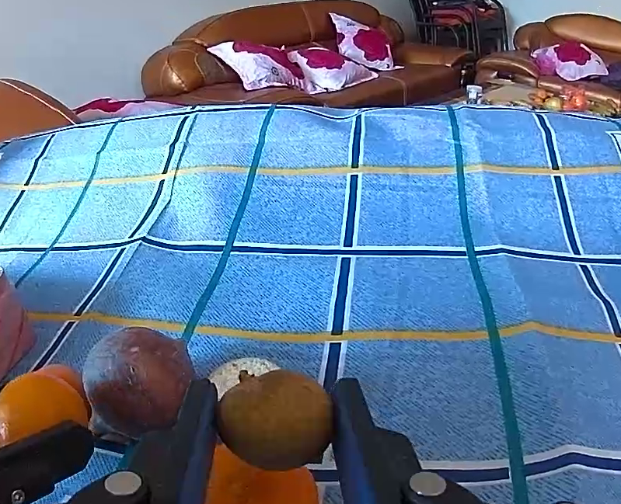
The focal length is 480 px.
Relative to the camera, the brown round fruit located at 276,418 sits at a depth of 0.104 m.
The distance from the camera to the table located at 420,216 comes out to 0.320 m.
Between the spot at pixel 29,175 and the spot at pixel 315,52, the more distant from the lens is the spot at pixel 315,52.
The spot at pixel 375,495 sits 0.078 m from the camera.
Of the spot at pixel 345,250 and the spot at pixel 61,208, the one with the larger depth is the spot at pixel 61,208.
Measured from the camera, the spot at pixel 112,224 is 0.350 m away.
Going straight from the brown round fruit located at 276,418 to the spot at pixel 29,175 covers 0.418 m.
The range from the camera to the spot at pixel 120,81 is 2.340 m.
